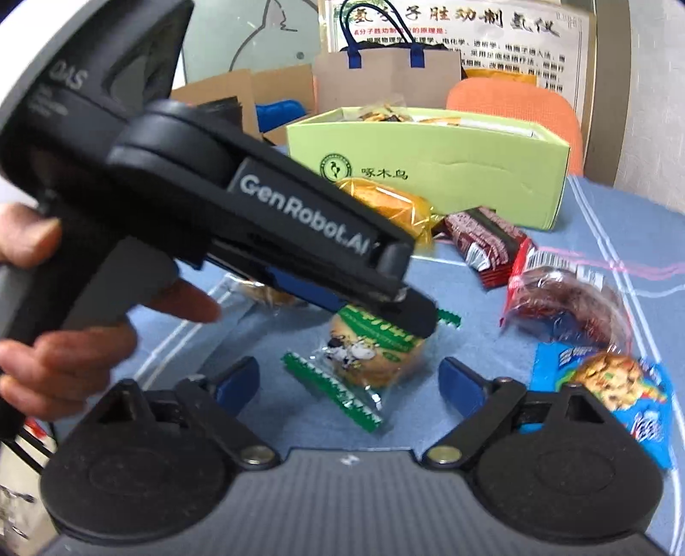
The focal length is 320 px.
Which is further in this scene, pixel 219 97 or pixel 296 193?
pixel 219 97

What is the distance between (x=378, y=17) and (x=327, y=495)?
4.103 feet

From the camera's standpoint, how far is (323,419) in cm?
14.4

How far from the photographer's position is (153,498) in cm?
3.7

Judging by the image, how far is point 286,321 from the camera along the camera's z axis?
0.20 meters

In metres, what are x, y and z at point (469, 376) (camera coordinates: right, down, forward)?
(0.042, 0.033, 0.107)

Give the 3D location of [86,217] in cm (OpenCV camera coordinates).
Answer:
(-8.9, -2.3, 7.7)

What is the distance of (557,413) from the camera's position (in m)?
0.07

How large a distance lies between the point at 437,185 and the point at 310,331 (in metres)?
0.19

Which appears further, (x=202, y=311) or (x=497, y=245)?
(x=497, y=245)

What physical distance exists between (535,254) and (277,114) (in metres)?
0.90

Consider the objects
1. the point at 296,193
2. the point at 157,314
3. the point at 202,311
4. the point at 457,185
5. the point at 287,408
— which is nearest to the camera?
the point at 296,193

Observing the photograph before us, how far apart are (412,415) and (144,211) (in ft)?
0.46

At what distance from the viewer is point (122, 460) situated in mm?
43

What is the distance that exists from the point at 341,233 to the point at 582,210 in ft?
1.28

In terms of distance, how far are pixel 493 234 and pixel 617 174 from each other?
1.08 meters

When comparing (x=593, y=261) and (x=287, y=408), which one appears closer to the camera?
(x=287, y=408)

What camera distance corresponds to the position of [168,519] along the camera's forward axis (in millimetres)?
34

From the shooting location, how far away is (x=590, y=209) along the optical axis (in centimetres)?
31.9

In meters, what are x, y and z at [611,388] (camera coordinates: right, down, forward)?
(0.122, 0.049, 0.109)

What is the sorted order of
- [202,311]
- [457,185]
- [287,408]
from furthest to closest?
1. [457,185]
2. [287,408]
3. [202,311]

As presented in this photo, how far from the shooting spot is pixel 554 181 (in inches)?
9.57

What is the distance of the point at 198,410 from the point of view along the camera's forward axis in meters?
0.07
